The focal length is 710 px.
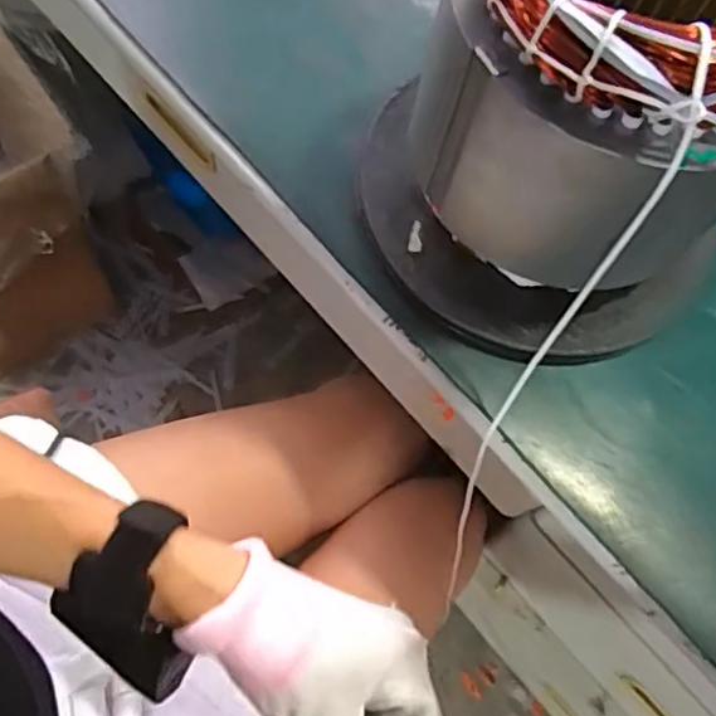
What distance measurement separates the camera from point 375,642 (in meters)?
0.312

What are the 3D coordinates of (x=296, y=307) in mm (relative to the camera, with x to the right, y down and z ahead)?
(-96, -81, 1103)

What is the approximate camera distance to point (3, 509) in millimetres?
299

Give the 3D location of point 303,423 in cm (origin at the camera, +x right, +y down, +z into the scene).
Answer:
(-4.3, 4.9, 57.0)

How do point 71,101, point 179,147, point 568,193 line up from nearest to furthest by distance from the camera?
point 568,193 < point 179,147 < point 71,101

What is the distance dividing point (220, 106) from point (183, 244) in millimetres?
761

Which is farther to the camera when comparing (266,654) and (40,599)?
(40,599)

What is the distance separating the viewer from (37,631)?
42.3cm

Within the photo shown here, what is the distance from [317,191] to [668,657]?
399mm

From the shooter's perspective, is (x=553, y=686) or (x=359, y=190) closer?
(x=359, y=190)

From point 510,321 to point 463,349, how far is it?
2.8cm

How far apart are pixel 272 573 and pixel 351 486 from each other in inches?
9.77

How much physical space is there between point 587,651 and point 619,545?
32.7cm

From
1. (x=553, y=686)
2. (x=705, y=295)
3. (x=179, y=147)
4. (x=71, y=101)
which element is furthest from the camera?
(x=71, y=101)

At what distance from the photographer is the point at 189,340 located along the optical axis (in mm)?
1106

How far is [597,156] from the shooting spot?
0.818 feet

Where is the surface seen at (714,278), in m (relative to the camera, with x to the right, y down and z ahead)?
(0.189, -0.043, 0.379)

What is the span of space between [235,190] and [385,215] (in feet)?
0.664

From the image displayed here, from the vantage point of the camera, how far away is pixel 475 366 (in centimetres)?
36.1

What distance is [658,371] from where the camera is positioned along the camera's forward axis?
0.368m

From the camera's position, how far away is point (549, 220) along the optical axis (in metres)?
0.306

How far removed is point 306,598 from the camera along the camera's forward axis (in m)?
0.319

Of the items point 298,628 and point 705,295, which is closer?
point 298,628
